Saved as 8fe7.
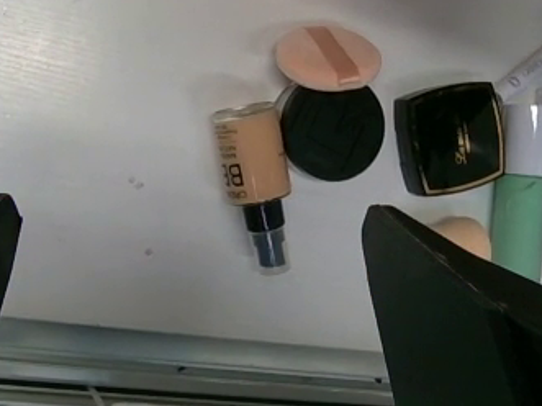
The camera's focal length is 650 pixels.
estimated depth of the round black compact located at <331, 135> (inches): 14
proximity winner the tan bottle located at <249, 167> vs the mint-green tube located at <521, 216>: tan bottle
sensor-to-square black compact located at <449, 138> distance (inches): 16
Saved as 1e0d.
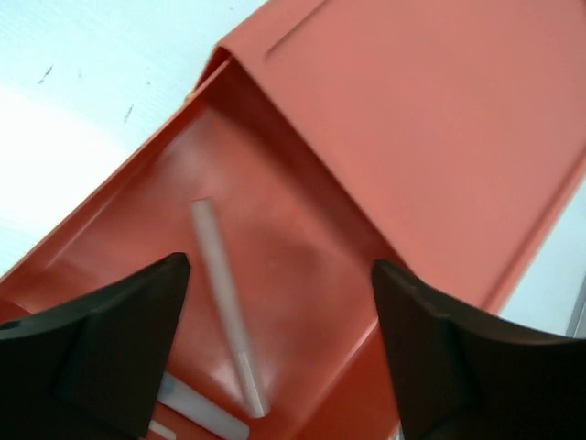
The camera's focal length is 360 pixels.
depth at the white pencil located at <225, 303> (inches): 8
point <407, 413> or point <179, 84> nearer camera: point <407, 413>
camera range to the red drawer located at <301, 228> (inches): 9
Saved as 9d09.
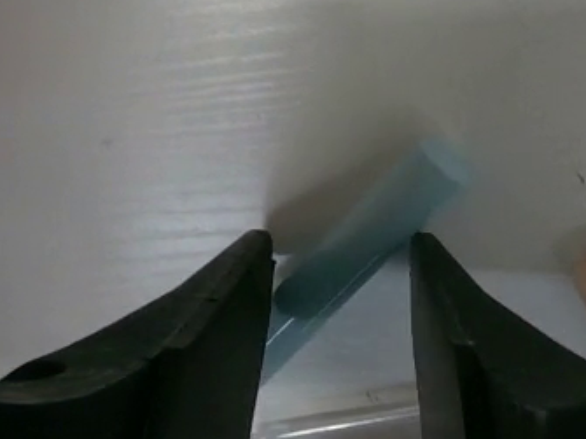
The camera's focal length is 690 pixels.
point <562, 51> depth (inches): 5
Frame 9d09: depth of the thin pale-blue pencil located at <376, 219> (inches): 6
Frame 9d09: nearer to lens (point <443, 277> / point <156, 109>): point <443, 277>
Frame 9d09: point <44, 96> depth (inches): 6
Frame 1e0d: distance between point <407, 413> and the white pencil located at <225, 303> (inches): 5
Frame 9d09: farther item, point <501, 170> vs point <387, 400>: point <387, 400>
